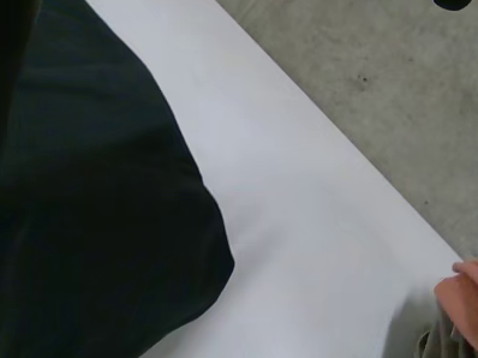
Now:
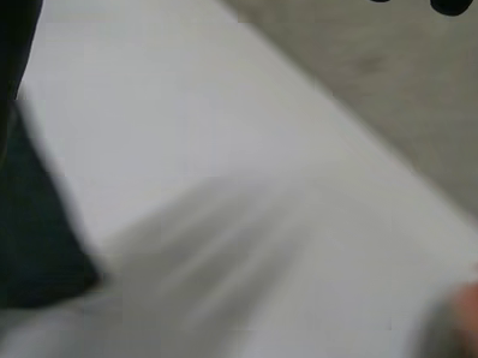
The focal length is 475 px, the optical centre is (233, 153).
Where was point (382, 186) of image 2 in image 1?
[365, 195]
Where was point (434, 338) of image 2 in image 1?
[406, 330]
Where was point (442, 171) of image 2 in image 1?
[419, 188]
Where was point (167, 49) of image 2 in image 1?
[180, 48]
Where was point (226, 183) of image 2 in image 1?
[230, 172]
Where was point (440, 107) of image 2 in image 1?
[422, 128]
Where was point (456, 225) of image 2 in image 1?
[429, 238]
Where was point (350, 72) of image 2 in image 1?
[342, 89]
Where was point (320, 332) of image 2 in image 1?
[309, 310]
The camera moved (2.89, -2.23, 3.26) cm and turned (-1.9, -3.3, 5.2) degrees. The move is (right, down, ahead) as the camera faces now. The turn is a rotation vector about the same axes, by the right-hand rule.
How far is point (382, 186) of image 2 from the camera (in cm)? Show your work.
Match in image 1: (365, 195)
Lens distortion: small
Corrected for the turn = (365, 195) rotated by (1.9, 3.3, -5.2) degrees = (397, 166)
Parallax in y = 166 − 186 = -20 px
Pixels from centre = 166 − 153 = 13 px
Depth = (focal length × move down − pixels from centre × move ahead) ÷ parallax = (475 × (-2.23) − 13 × 3.26) ÷ (-20) = (-1059.25 − 42.38) ÷ (-20) = -1101.63 ÷ (-20) = 55.1 cm
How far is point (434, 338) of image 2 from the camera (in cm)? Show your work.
Match in image 1: (406, 330)
Lens distortion: small
Corrected for the turn = (406, 330) rotated by (1.9, 3.3, -5.2) degrees = (450, 299)
Parallax in y = 299 − 338 = -39 px
Pixels from centre = 299 − 153 = 146 px
Depth = (focal length × move down − pixels from centre × move ahead) ÷ parallax = (475 × (-2.23) − 146 × 3.26) ÷ (-39) = (-1059.25 − 475.96) ÷ (-39) = -1535.21 ÷ (-39) = 39.4 cm
